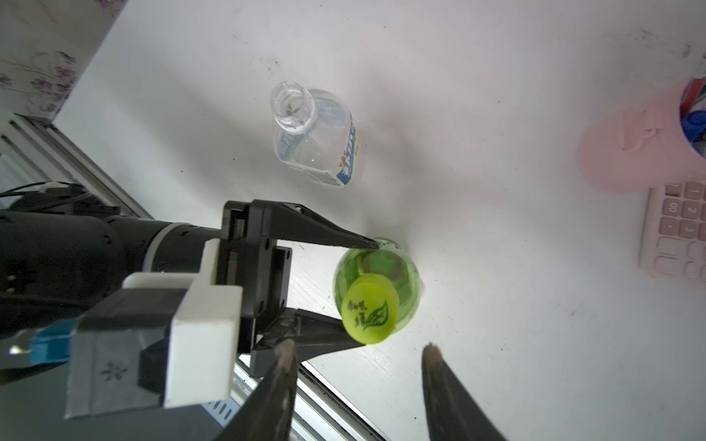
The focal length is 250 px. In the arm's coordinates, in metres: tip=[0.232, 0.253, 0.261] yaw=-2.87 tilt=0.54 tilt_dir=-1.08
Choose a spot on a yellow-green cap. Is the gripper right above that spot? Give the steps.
Yellow-green cap: pixel (368, 315)
Spot straight below the gripper: (380, 270)
Offset right in the picture ≈ 0.001 m
Offset up in the picture ≈ 0.008 m (as if seen from straight overhead; perspective puts the point's pixel below the landing spot)
Picture right, in the arm's axes = (cos(yaw), sin(yaw)) = (cos(-2.87), sin(-2.87)) = (-0.963, -0.268)
Picture up, in the arm's axes = (-sin(yaw), cos(yaw)) = (0.268, -0.963)
Move = offset right · picture right + offset up · picture up = 0.001 · (-0.963, -0.268) + 0.008 · (0.268, -0.963) = (0.001, -0.008) m
Goal = tip + move = (0.232, 0.253) + (0.001, -0.008) = (0.233, 0.245) m
Length of the move = √(0.001² + (-0.008)²) = 0.008 m
Lined up (within 0.02 m)? 0.008 < 0.02, so yes
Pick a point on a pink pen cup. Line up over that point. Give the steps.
Pink pen cup: pixel (642, 149)
Spot straight below the gripper: (380, 270)
Offset right in the picture ≈ 0.269 m
Offset up in the picture ≈ 0.130 m
Picture right, in the arm's axes = (cos(yaw), sin(yaw)) = (cos(-2.87), sin(-2.87)) = (-0.963, -0.268)
Picture up, in the arm's axes = (-sin(yaw), cos(yaw)) = (0.268, -0.963)
Move = offset right · picture right + offset up · picture up = 0.269 · (-0.963, -0.268) + 0.130 · (0.268, -0.963) = (-0.224, -0.197) m
Goal = tip + move = (0.232, 0.253) + (-0.224, -0.197) = (0.008, 0.056) m
Length of the move = √((-0.224)² + (-0.197)²) = 0.298 m
Already lined up (within 0.02 m)? 0.298 ≥ 0.02, so no
